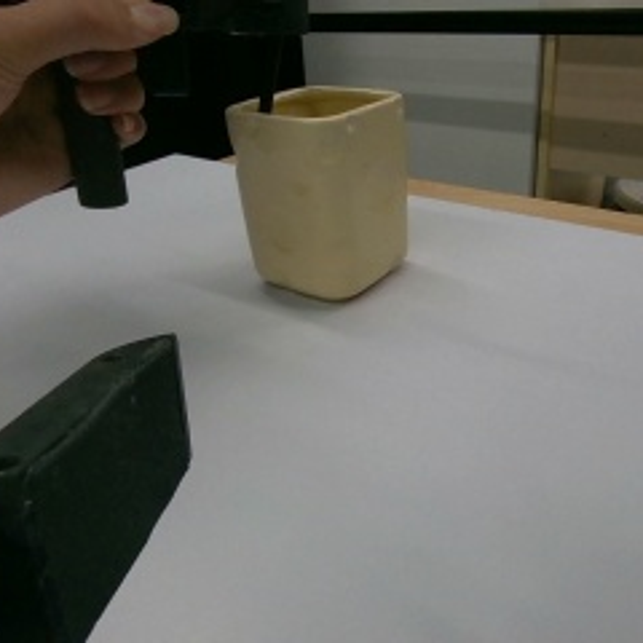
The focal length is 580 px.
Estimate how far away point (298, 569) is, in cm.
19.6
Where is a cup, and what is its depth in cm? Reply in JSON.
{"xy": [317, 151], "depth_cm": 29.8}
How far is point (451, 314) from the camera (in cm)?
33.4
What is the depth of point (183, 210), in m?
0.513
